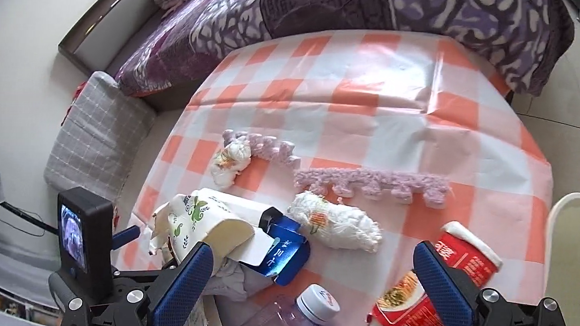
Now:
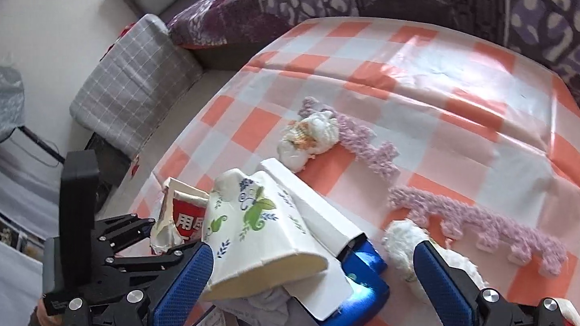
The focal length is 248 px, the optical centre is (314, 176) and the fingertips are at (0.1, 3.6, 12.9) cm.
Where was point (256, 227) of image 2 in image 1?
[199, 218]
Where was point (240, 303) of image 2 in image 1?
[212, 280]
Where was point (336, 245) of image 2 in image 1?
[256, 219]
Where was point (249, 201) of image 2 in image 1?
[192, 207]
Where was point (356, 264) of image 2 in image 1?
[279, 231]
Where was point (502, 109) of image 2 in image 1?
[380, 87]
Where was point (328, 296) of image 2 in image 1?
[256, 248]
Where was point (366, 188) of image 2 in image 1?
[281, 179]
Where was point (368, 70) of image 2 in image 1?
[274, 88]
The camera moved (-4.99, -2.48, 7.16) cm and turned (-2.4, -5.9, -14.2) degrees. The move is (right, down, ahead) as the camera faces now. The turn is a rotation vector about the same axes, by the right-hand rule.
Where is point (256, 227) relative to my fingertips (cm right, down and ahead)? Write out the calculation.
Same point in image 1: (199, 218)
Lens distortion: small
Without the rotation = (199, 218) rotated by (2.4, 5.9, 14.2) degrees = (224, 181)
Parallax in y = 181 − 227 = -46 px
Pixels from centre = 181 − 176 = 5 px
Depth = (focal length × move down − pixels from centre × move ahead) ÷ parallax = (248 × (-2.48) − 5 × 7.16) ÷ (-46) = (-615.04 − 35.8) ÷ (-46) = -650.84 ÷ (-46) = 14.1 cm
Right of the camera ≈ -3.4 cm
Down from the camera ≈ 3.1 cm
Offset = (right, down, depth) − fingertips = (-3.4, 3.1, 14.1) − (0.1, 3.6, 12.9) = (-3.5, -0.5, 1.2) cm
If I closed now, would that point be between the fingertips? maybe
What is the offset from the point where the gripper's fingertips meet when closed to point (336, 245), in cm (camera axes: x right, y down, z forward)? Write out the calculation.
Same point in image 1: (256, 219)
Lens distortion: small
Without the rotation = (256, 219) rotated by (2.4, 5.9, 14.2) degrees = (275, 196)
Parallax in x = 275 − 336 = -61 px
Pixels from centre = 275 − 314 = -39 px
Depth = (focal length × move right − pixels from centre × move ahead) ÷ parallax = (248 × (-4.99) − (-39) × 7.16) ÷ (-61) = (-1237.52 − (-279.24)) ÷ (-61) = -958.28 ÷ (-61) = 15.7 cm
Right of the camera ≈ 1.4 cm
Down from the camera ≈ 4.6 cm
Offset = (right, down, depth) − fingertips = (1.4, 4.6, 15.7) − (0.1, 3.6, 12.9) = (1.3, 1.0, 2.8) cm
If I closed now, would that point be between the fingertips? no
